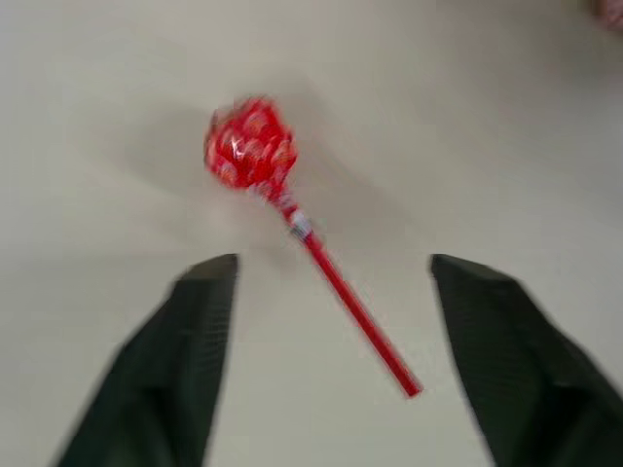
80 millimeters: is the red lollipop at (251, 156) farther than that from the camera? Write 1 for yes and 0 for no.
1
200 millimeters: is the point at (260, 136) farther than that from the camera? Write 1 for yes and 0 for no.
0
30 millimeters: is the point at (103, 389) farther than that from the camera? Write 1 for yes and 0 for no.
1
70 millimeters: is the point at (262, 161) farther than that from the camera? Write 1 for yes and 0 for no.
1
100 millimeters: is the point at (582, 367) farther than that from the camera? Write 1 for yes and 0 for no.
0
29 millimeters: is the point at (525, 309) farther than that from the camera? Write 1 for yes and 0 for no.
1
